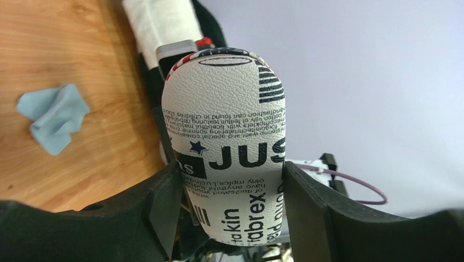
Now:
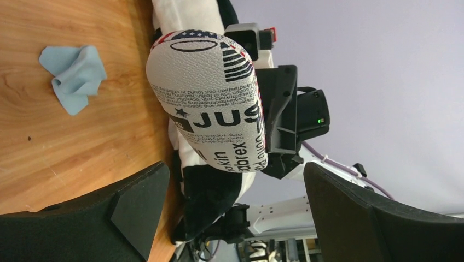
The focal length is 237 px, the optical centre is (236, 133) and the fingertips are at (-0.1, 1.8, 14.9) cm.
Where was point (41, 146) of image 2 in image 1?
[23, 192]
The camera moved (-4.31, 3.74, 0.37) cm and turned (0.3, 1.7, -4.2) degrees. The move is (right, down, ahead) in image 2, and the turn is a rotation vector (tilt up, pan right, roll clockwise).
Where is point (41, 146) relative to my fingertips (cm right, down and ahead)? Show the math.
Match in image 1: (23, 192)
Lens distortion: small
Without the rotation = (23, 192) rotated by (-0.3, -1.7, 4.2) degrees = (6, 179)
Shift in x = 6 - 41 = -35 px
Pixels from centre = 6 - 236 = -230 px
Depth = (focal length · move right - pixels from centre · move ahead) / shift = (237 · (-4.31) - (-230) · 0.37) / (-35) = (-1021.47 - (-85.1)) / (-35) = -936.37 / (-35) = 26.8 cm
Right of the camera ≈ -22.4 cm
Down from the camera ≈ 1.5 cm
Offset = (right, down, depth) - fingertips = (-22.4, 1.5, 26.8) - (-0.1, 1.8, 14.9) = (-22.3, -0.3, 11.9) cm
Would the fingertips close on that exact spot? no
